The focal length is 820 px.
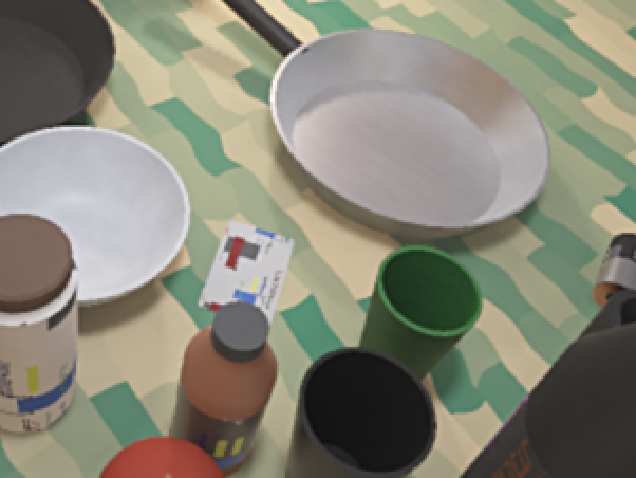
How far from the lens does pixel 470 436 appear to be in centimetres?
58.1

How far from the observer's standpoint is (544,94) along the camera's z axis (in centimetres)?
84.0

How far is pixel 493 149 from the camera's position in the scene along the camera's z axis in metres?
0.77

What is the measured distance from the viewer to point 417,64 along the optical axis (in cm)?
79.0

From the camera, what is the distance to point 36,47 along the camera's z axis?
72.0cm

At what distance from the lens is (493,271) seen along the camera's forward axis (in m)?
0.68
